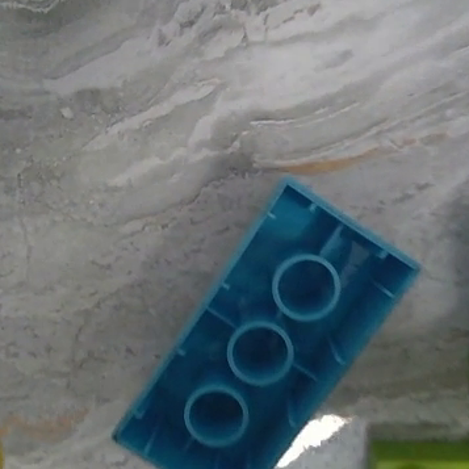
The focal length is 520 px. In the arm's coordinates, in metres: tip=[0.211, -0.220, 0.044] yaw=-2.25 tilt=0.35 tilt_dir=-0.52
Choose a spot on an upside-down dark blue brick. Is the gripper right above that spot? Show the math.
Upside-down dark blue brick: pixel (266, 343)
Spot straight below the gripper: (243, 413)
Offset right in the picture ≈ 0.004 m
Offset up in the picture ≈ 0.014 m
Picture right, in the arm's axes = (cos(yaw), sin(yaw)) = (cos(-2.25), sin(-2.25)) = (-0.628, -0.778)
Picture up, in the arm's axes = (-sin(yaw), cos(yaw)) = (0.778, -0.628)
Move = offset right * picture right + offset up * picture up = 0.004 * (-0.628, -0.778) + 0.014 * (0.778, -0.628) = (0.008, -0.012) m
Goal = tip + move = (0.211, -0.220) + (0.008, -0.012) = (0.219, -0.232) m
Distance to move = sqrt(0.008^2 + (-0.012)^2) = 0.014 m
Lined up (within 0.02 m)? 0.014 < 0.02, so yes
